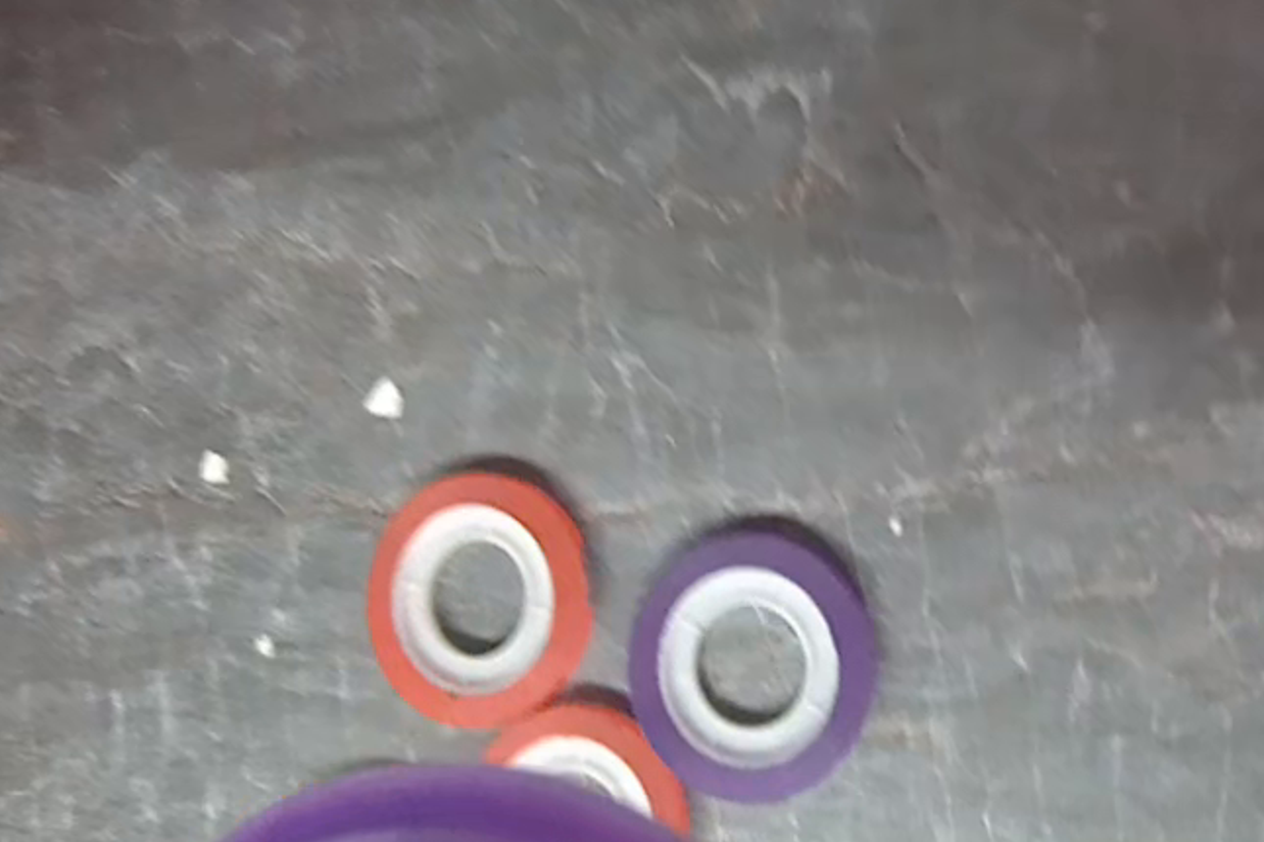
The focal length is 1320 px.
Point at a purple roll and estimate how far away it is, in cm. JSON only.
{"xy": [757, 570], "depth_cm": 29.0}
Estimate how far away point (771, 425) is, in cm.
30.1
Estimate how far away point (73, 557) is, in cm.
33.7
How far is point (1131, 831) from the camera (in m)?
0.275
